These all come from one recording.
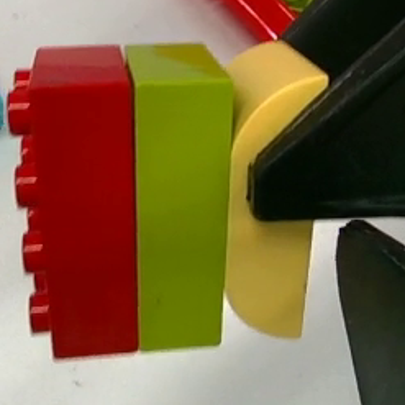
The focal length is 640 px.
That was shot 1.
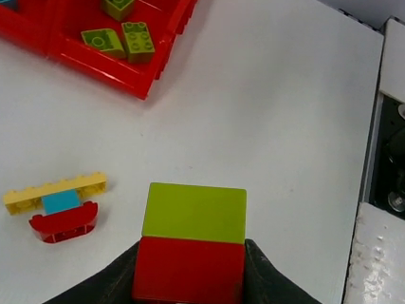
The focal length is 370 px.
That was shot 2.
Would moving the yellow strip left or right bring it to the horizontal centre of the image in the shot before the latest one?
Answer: left
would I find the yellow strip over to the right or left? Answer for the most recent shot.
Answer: left
